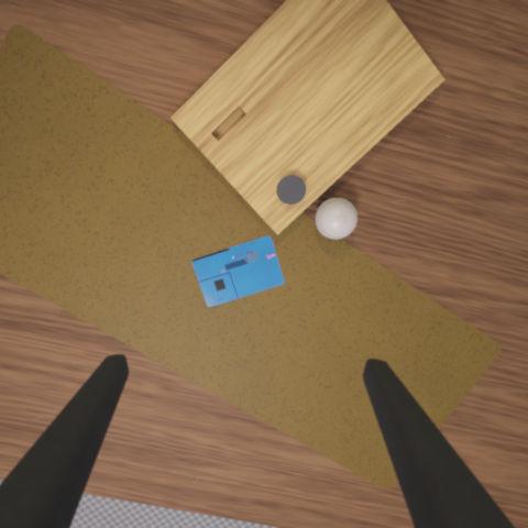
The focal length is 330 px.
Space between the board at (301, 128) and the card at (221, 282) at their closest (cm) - 0.6 cm
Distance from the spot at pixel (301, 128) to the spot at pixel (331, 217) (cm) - 8.9 cm
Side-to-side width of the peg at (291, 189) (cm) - 2.7 cm
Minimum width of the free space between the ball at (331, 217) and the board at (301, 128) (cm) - 0.7 cm
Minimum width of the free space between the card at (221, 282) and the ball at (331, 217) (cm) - 4.7 cm
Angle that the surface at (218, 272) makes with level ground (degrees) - 0 degrees
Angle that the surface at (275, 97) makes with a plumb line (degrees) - 90 degrees
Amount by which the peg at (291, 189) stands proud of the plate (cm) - 0.8 cm
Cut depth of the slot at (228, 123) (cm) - 1.0 cm
